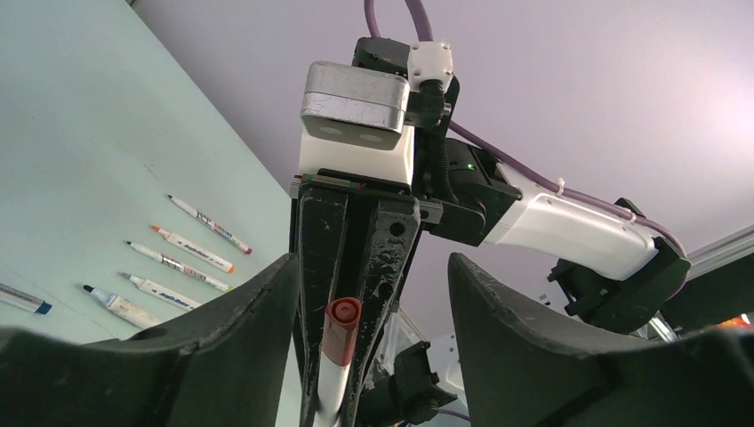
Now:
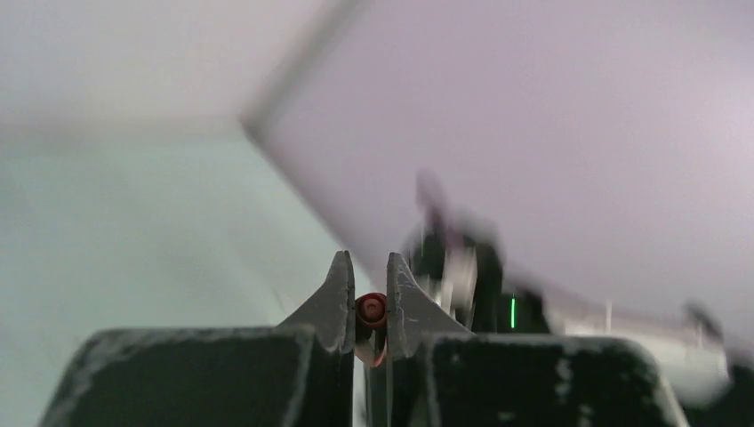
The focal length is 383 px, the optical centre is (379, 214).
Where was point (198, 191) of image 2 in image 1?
[65, 73]
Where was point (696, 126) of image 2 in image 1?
[623, 62]
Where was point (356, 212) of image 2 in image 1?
[275, 133]
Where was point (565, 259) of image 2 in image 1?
hidden
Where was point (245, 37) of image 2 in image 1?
out of view
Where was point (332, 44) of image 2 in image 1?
out of view
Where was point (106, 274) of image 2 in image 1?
out of view
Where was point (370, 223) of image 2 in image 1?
[291, 147]
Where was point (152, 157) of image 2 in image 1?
out of view
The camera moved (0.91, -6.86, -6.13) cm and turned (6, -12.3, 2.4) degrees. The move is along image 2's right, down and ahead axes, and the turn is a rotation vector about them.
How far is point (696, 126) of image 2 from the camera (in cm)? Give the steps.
Same point in image 1: (623, 62)
Lens distortion: small
Without the rotation = (623, 62) rotated by (-6, 12.3, -2.4) degrees = (738, 71)
Parallax in y = 71 - 126 = -55 px
Pixels from centre = 71 - 214 = -143 px
Depth = (focal length × move down - pixels from centre × move ahead) / parallax = (383 × (-6.86) - (-143) × (-6.13)) / (-55) = (-2627.38 - 876.59) / (-55) = -3503.97 / (-55) = 63.7 cm
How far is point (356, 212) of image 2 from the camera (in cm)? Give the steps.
Same point in image 1: (275, 133)
Lens distortion: small
Without the rotation = (275, 133) rotated by (-6, 12.3, -2.4) degrees = (358, 179)
Parallax in y = 179 - 212 = -33 px
Pixels from centre = 179 - 214 = -35 px
Depth = (focal length × move down - pixels from centre × move ahead) / parallax = (383 × (-6.86) - (-35) × (-6.13)) / (-33) = (-2627.38 - 214.55) / (-33) = -2841.93 / (-33) = 86.1 cm
